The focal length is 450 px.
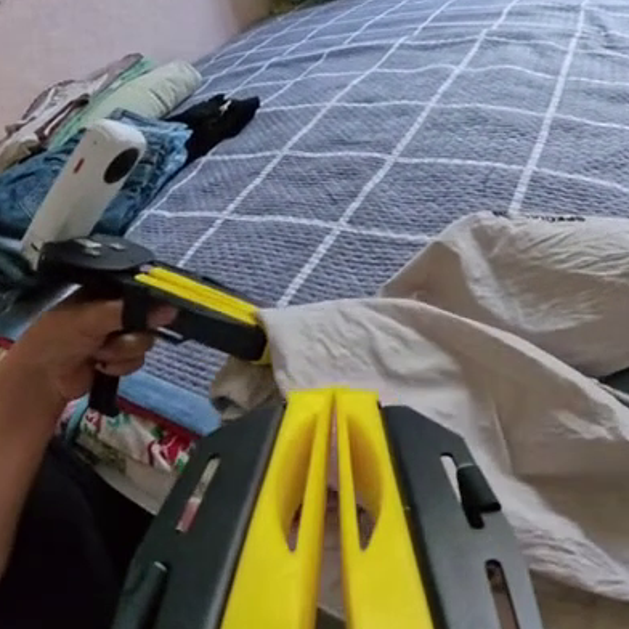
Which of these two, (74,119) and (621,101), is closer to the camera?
(621,101)

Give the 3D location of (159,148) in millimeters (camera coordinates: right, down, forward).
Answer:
(-281, -307, 785)

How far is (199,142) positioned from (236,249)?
403mm

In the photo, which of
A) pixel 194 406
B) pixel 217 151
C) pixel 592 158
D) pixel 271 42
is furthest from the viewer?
pixel 271 42

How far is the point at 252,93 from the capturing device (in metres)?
0.99

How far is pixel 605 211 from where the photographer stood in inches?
16.80

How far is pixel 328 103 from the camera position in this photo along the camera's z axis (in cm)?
79.7

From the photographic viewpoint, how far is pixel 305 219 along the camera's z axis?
0.56m

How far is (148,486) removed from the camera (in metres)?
0.41

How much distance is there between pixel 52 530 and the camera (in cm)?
36.8

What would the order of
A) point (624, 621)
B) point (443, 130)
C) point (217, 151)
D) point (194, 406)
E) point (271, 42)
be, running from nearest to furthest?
point (624, 621)
point (194, 406)
point (443, 130)
point (217, 151)
point (271, 42)

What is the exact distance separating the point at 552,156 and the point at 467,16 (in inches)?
28.73

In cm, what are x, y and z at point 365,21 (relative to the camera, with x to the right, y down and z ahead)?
(12.6, -85.5, 118.2)

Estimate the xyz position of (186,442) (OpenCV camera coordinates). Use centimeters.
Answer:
(-11.7, 11.2, 38.9)

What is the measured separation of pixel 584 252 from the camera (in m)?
0.30

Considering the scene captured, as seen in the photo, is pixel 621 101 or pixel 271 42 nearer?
pixel 621 101

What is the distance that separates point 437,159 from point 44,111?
1.02m

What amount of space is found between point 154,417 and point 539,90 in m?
0.73

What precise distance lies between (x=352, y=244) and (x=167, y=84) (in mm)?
886

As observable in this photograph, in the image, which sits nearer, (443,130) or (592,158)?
(592,158)

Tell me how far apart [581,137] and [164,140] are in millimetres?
690

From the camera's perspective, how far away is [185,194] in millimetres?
727

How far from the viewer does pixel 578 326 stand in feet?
0.98
